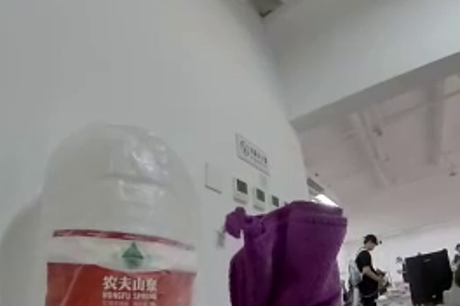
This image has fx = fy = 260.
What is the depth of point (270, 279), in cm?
12.1
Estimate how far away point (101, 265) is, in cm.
28.8
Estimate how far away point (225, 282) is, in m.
0.800
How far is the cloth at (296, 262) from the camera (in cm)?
12.6
